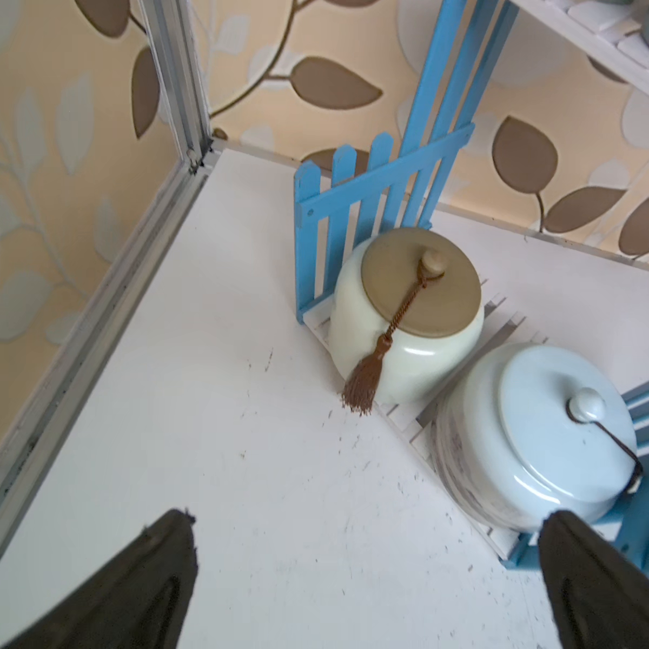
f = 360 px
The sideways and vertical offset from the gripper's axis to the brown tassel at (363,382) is 0.6 centimeters left and 8.5 centimeters down.
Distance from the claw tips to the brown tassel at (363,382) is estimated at 19.9 centimeters.
